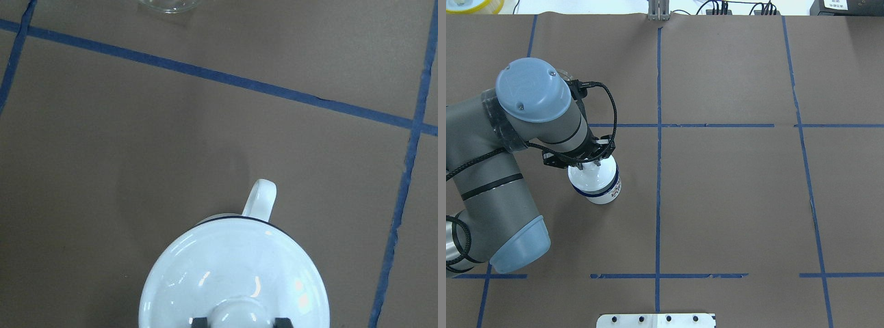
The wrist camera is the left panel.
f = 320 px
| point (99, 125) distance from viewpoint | 12 inches |
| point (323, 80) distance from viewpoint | 12 inches |
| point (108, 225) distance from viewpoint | 12 inches |
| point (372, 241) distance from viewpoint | 12 inches |
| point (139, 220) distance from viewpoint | 12 inches |
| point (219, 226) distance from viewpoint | 8 inches |
